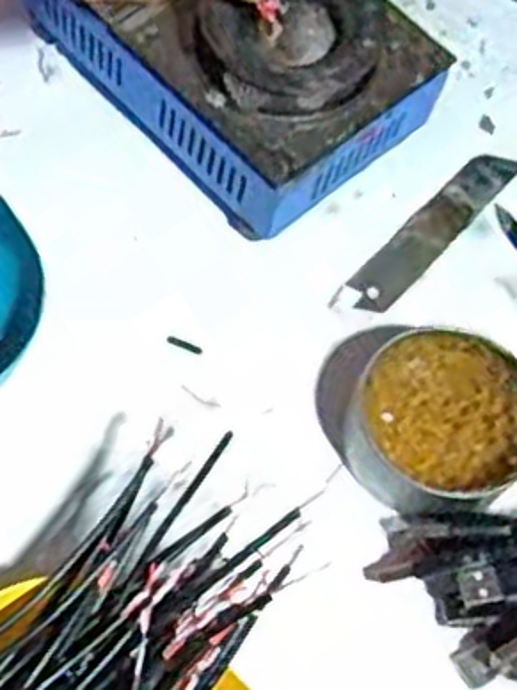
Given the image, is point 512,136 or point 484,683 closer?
point 484,683

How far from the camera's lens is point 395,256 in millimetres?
431

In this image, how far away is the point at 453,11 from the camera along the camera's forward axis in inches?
19.35

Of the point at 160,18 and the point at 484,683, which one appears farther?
the point at 160,18

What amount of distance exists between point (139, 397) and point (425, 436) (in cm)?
10.4

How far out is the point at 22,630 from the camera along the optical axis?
1.012ft

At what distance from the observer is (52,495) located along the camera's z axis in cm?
36.6

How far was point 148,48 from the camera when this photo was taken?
0.41 meters

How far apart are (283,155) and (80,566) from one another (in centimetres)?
16.6

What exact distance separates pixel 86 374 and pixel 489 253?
0.17m

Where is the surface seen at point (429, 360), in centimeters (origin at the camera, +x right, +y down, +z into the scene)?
(6.1, 0.6, 39.4)

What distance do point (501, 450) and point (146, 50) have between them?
0.20m

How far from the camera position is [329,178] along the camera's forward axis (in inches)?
16.50

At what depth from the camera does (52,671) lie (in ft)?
0.98

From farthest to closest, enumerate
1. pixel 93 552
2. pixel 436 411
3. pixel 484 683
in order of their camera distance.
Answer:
pixel 436 411 > pixel 484 683 > pixel 93 552

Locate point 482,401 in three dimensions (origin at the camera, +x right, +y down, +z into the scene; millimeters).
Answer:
(78, 20, 387)

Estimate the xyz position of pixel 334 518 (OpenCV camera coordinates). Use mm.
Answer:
(27, 62, 378)

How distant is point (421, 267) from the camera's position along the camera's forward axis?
43.0cm

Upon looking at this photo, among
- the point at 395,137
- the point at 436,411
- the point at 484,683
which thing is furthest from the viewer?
the point at 395,137

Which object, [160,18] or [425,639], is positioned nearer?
[425,639]

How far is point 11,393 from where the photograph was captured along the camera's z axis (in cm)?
37.4

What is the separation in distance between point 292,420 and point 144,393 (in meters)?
0.06

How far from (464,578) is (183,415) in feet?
0.37
